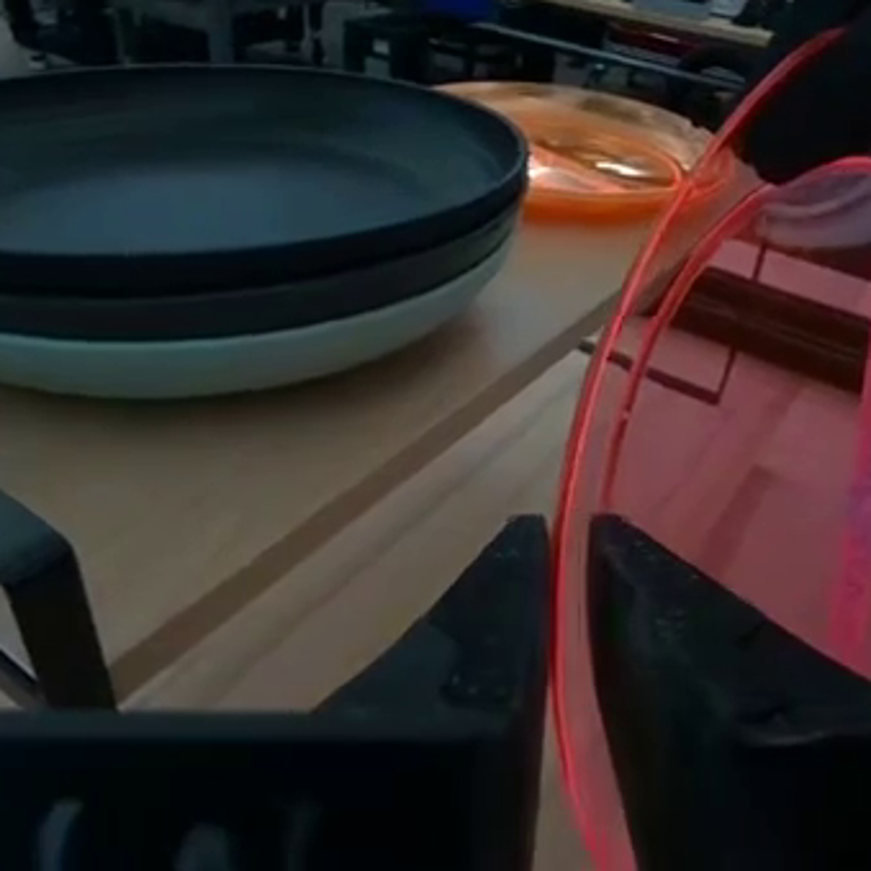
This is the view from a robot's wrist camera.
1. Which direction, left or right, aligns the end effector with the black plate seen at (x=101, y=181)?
left
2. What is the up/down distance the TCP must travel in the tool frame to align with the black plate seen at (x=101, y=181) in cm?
3.6 up
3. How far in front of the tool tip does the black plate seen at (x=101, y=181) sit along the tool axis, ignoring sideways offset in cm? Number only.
19.1
